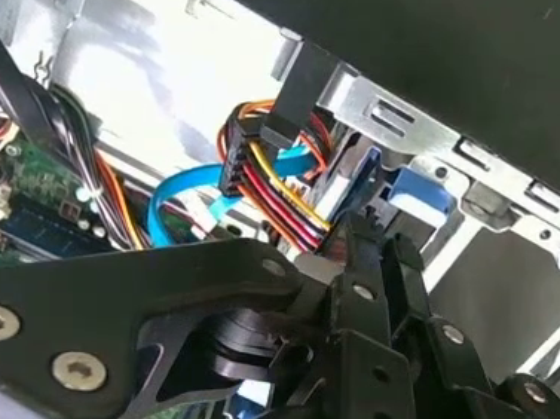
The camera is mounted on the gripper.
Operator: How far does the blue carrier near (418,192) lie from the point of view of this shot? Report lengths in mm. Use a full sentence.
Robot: Looking through the camera, the blue carrier near (418,192) is about 162 millimeters away.
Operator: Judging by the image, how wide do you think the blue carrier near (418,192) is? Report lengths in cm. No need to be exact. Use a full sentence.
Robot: The breadth of the blue carrier near (418,192) is about 1 centimeter.
